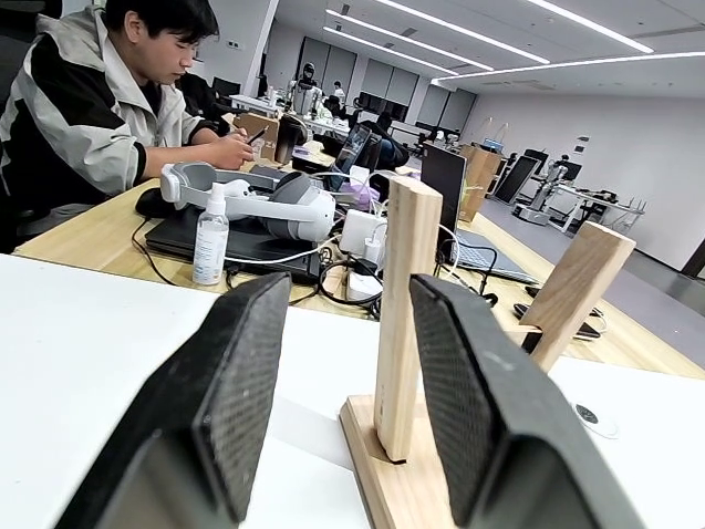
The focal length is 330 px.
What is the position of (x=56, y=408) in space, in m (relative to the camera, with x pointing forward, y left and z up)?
(0.251, 0.225, -0.111)

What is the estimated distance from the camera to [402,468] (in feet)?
0.807

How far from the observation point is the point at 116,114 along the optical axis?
2.455ft

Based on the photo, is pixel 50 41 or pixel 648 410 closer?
pixel 648 410

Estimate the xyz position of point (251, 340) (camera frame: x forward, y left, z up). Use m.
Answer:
(0.068, 0.021, -0.015)

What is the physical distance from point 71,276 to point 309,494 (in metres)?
0.361

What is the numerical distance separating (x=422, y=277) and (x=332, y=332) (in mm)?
352

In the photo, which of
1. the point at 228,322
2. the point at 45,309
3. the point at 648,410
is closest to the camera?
the point at 228,322

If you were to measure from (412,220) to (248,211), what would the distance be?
43.6 cm

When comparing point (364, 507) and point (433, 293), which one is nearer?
point (433, 293)

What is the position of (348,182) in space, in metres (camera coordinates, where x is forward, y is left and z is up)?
(1.052, 0.014, 0.258)

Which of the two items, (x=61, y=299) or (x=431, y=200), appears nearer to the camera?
(x=431, y=200)

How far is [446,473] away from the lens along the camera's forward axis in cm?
6.9

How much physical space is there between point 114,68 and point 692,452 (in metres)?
1.226

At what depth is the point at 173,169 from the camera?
0.552 meters

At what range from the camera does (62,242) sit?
456 millimetres

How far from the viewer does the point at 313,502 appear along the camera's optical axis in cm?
24.2

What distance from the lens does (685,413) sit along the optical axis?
0.502 metres

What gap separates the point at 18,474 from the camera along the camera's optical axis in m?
0.205

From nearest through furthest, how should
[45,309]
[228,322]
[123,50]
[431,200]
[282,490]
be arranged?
[228,322]
[431,200]
[282,490]
[45,309]
[123,50]

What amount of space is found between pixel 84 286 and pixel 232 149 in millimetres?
628

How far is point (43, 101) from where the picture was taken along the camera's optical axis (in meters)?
0.670

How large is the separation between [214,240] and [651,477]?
0.580 m
